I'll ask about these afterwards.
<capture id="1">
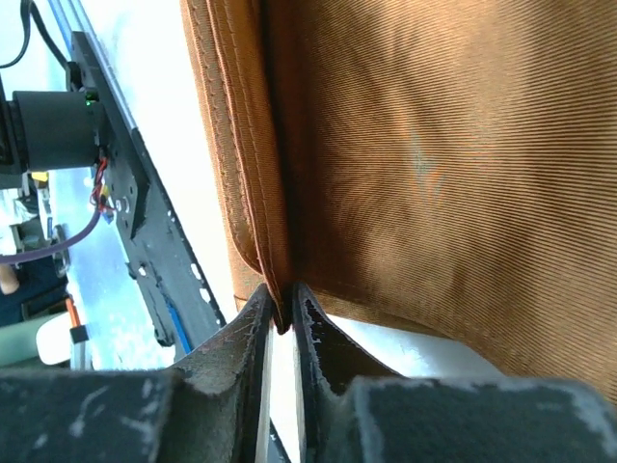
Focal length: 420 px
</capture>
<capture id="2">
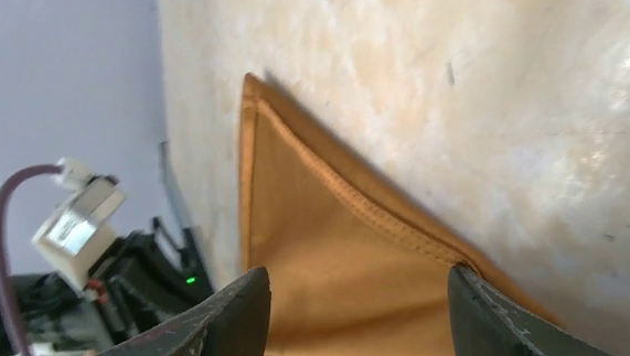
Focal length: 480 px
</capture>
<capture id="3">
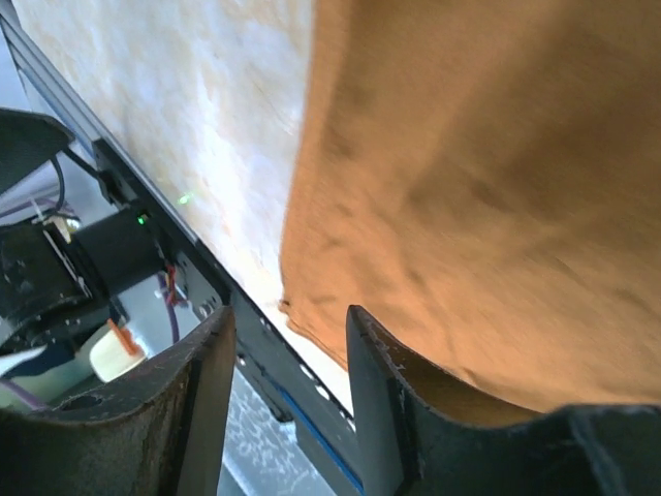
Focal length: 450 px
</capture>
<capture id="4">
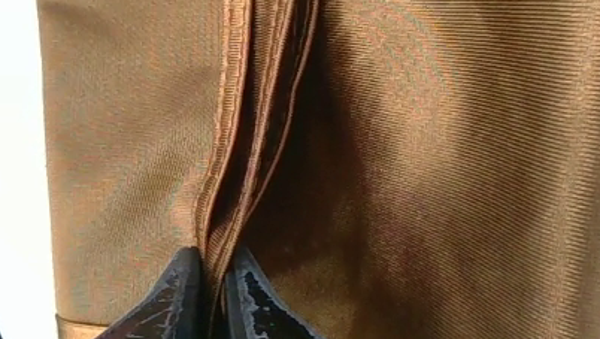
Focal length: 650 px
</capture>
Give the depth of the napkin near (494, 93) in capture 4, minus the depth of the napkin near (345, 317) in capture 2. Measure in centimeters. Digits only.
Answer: -11.0
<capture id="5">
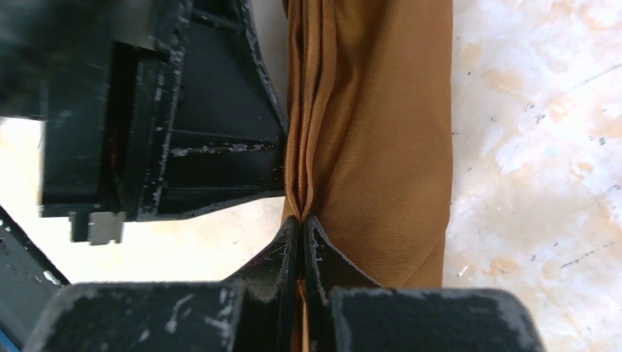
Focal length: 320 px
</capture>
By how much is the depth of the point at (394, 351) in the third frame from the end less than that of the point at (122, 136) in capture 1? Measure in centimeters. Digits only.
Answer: 21.5
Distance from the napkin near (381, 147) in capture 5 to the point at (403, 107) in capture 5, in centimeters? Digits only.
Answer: 2.0
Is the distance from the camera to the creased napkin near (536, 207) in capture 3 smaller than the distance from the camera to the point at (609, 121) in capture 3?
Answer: No.
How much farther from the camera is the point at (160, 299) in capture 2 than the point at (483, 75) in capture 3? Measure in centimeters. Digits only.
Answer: 25.7
